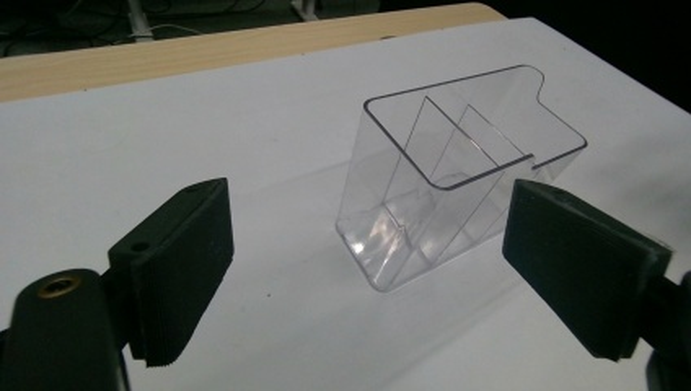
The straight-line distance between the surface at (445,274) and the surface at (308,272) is 91 mm.
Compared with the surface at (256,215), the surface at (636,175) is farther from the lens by 97 mm.
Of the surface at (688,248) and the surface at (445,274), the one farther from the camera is the surface at (688,248).
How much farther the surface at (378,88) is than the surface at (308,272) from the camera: 135 mm.
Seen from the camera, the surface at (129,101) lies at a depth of 291 mm.
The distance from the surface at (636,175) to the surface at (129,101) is 466 mm.
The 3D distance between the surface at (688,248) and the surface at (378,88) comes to 298 mm.
